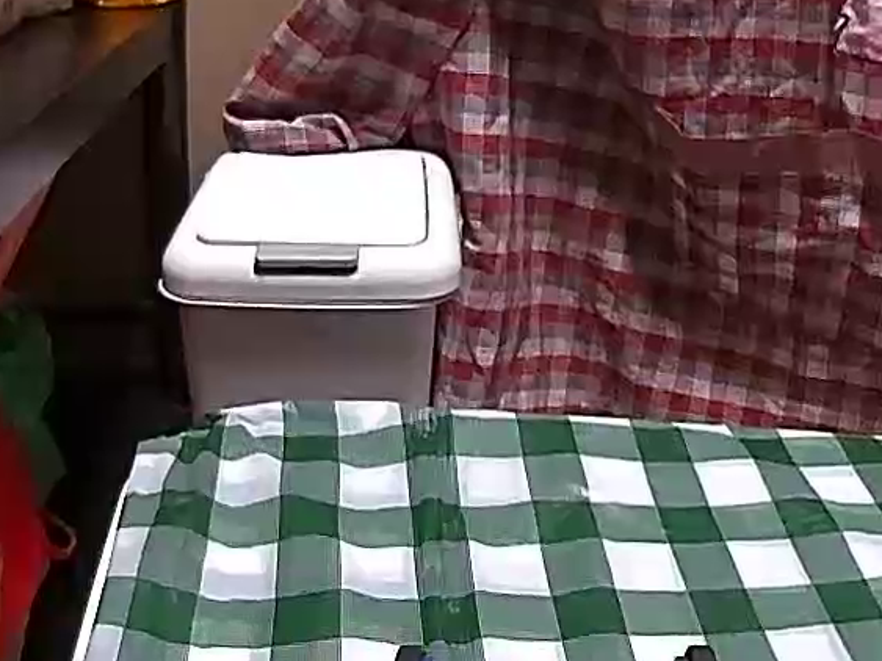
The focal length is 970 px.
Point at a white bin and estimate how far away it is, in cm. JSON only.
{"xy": [309, 270], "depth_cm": 57.0}
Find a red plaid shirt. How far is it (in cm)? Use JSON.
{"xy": [840, 65], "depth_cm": 66.9}
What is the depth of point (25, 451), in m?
0.647
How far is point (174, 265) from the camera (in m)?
0.560
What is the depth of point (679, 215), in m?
0.781
